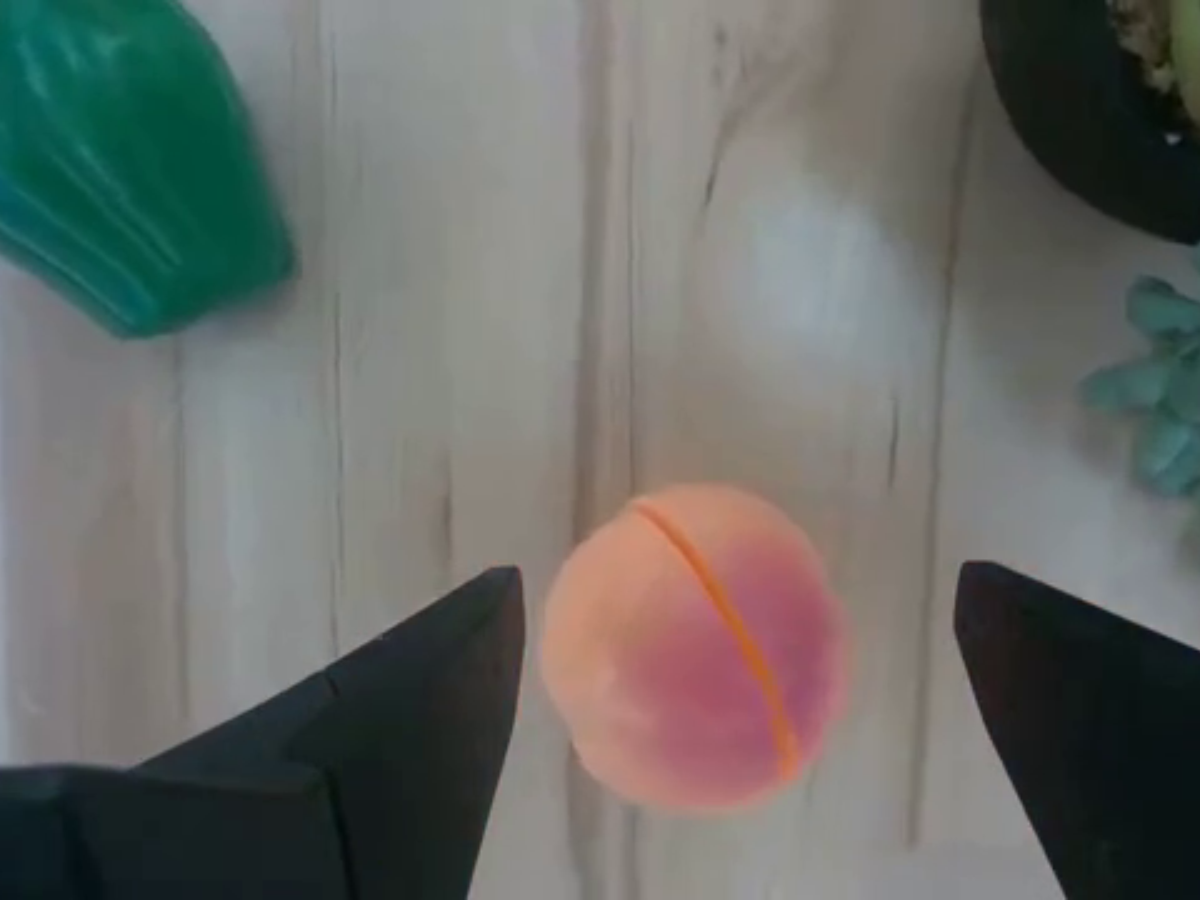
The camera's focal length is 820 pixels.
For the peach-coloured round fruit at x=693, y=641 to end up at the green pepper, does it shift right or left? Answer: left
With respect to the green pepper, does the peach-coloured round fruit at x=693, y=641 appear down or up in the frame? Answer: down
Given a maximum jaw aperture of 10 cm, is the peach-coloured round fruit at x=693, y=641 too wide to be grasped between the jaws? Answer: no
